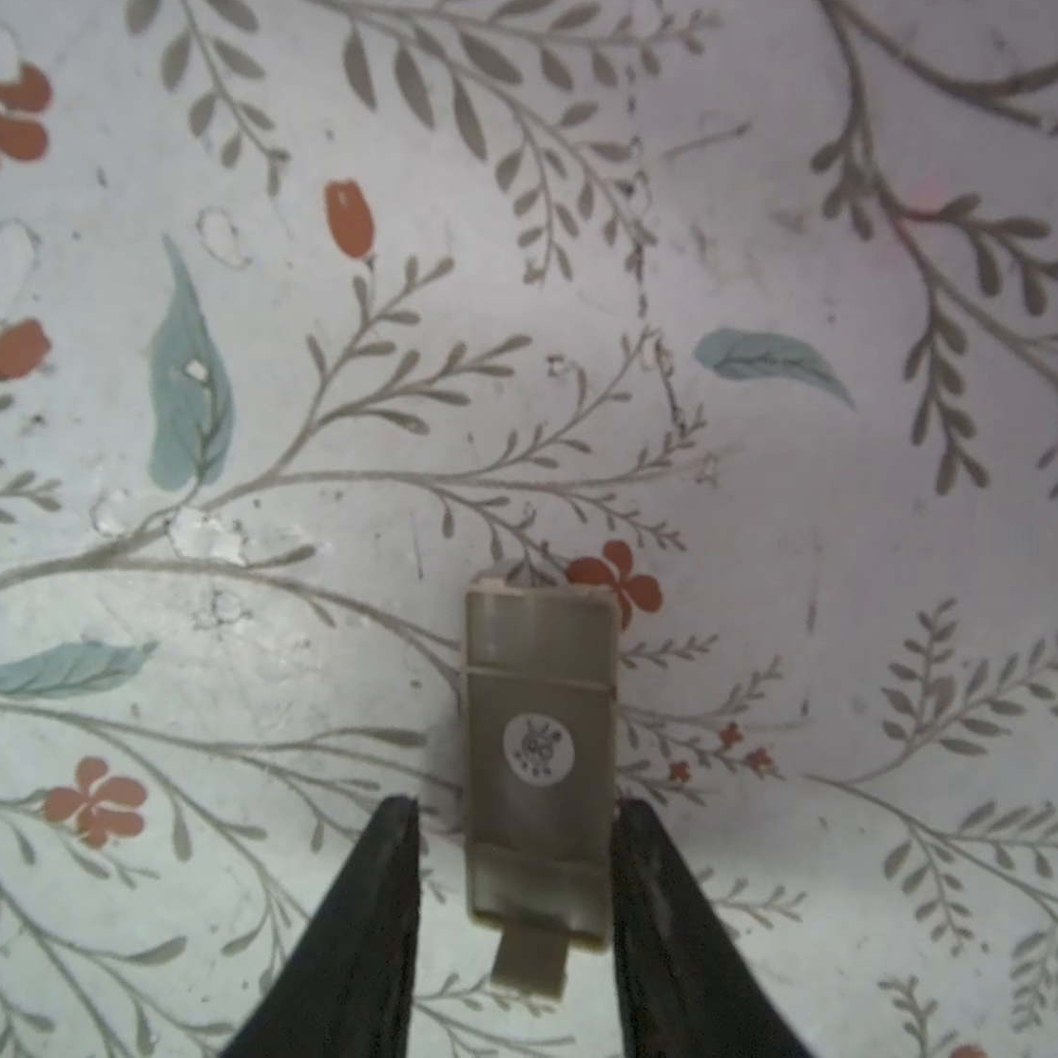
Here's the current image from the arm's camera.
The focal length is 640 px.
how long is the thing, the battery cover at x=537, y=747
Use millimeters. Number only.
57
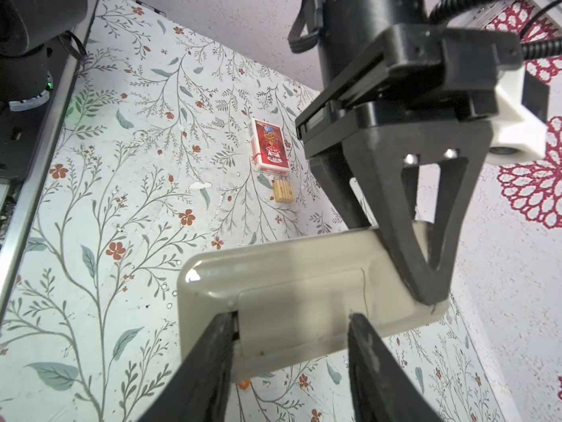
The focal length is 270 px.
how long is the thing, the red card box at x=269, y=146
Use millimeters. Number only.
92
